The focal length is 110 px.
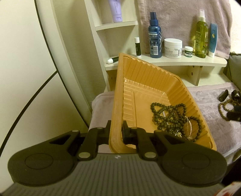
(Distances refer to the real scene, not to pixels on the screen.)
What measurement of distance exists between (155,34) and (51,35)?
0.369 meters

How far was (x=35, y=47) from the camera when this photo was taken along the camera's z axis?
0.284 metres

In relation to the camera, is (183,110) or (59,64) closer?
(183,110)

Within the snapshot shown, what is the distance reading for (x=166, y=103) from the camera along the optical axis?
297 mm

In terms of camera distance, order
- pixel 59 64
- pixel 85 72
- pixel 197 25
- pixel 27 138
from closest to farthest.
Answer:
pixel 27 138 → pixel 197 25 → pixel 59 64 → pixel 85 72

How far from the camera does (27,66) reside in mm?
258

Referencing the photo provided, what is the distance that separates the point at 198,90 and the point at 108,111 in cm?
31.7

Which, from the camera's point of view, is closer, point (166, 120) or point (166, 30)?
point (166, 120)

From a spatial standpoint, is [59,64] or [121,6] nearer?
[121,6]

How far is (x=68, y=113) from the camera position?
19.17 inches

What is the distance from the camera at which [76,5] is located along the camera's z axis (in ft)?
0.935

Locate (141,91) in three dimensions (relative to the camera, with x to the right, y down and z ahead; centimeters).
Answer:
(6.2, -1.0, 30.0)

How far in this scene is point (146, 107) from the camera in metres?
0.255

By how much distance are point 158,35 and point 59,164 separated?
1.178ft

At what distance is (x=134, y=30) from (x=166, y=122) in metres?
0.311

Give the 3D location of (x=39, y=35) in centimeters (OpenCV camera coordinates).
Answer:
(-28.7, -21.9, 29.1)

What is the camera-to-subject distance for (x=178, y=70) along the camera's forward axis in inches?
16.27

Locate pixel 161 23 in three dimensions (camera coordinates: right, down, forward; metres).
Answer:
(0.143, -0.240, 0.297)

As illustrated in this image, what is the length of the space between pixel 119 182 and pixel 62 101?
47.2cm

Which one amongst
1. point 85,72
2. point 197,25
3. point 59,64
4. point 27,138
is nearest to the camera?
point 27,138

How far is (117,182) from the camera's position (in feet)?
0.129

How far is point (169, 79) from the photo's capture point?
323 mm

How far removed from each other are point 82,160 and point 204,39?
1.465 ft
